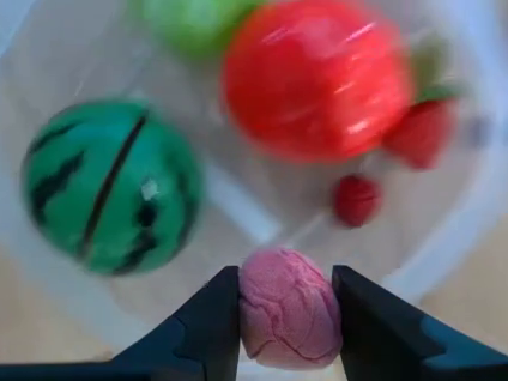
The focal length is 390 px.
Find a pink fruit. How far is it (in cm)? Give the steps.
Location: (285, 308)
Edges: (290, 249), (290, 368)
Span in the image = 368 - 249 = 119 px
Real span: about 2.8 cm
Distance = focal length * real span / span in the image = 390 * 2.8 / 119 = 9.2 cm
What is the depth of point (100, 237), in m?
0.127
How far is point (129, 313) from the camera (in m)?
0.189
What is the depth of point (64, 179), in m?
0.122
